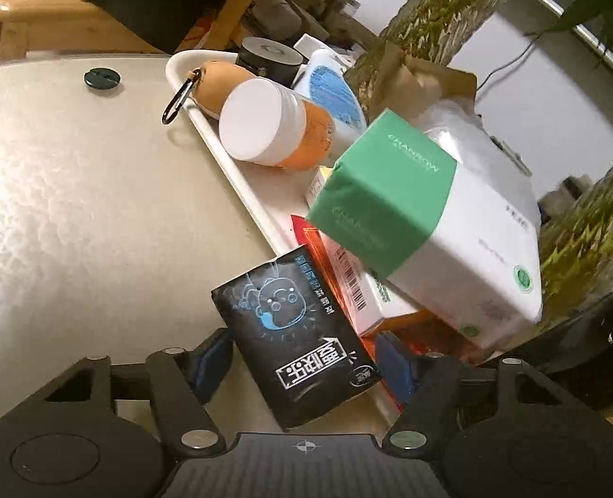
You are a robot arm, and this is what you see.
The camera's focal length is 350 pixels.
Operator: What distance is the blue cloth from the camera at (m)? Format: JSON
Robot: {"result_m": null}
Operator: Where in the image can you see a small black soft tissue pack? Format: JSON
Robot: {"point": [298, 335]}
